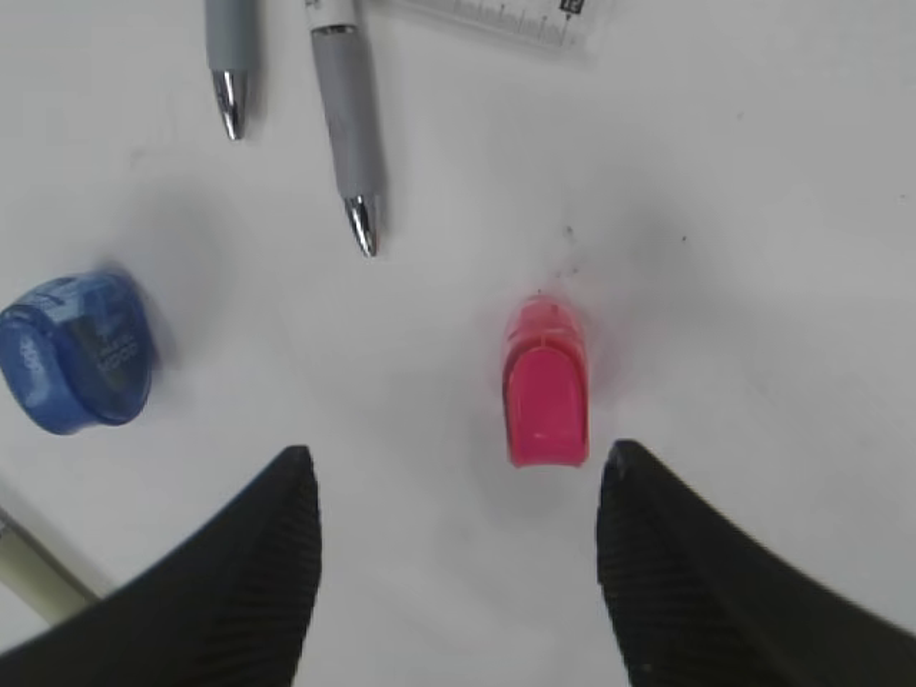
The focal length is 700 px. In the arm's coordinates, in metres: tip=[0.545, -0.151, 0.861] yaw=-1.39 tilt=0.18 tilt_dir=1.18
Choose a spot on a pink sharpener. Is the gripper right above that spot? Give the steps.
Pink sharpener: at (546, 394)
Spot straight below the gripper: (488, 323)
Error right in the image ~ 0.016 m
Error up in the image ~ -0.003 m
Image right, in the arm's axes = (cos(yaw), sin(yaw)) = (cos(-1.39), sin(-1.39)) = (0.180, -0.984)
Image up, in the arm's axes = (-sin(yaw), cos(yaw)) = (0.984, 0.180)
Move = error right * image right + error up * image up = 0.016 * (0.180, -0.984) + (-0.003) * (0.984, 0.180) = (0.000, -0.016) m
Goal = tip + move = (0.545, -0.151) + (0.000, -0.016) = (0.545, -0.167) m
Length of the move = sqrt(0.000**2 + (-0.016)**2) = 0.016 m
Lined up (within 0.02 m)? 0.016 < 0.02, so yes
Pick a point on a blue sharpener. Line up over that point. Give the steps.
Blue sharpener: at (80, 352)
Spot straight below the gripper: (488, 323)
Error right in the image ~ -0.097 m
Error up in the image ~ -0.002 m
Image right, in the arm's axes = (cos(yaw), sin(yaw)) = (cos(-1.39), sin(-1.39)) = (0.180, -0.984)
Image up, in the arm's axes = (-sin(yaw), cos(yaw)) = (0.984, 0.180)
Move = error right * image right + error up * image up = -0.097 * (0.180, -0.984) + (-0.002) * (0.984, 0.180) = (-0.019, 0.095) m
Goal = tip + move = (0.545, -0.151) + (-0.019, 0.095) = (0.526, -0.056) m
Length of the move = sqrt((-0.019)**2 + 0.095**2) = 0.097 m
Lined up to begin with (within 0.02 m)? 0.097 >= 0.02, so no
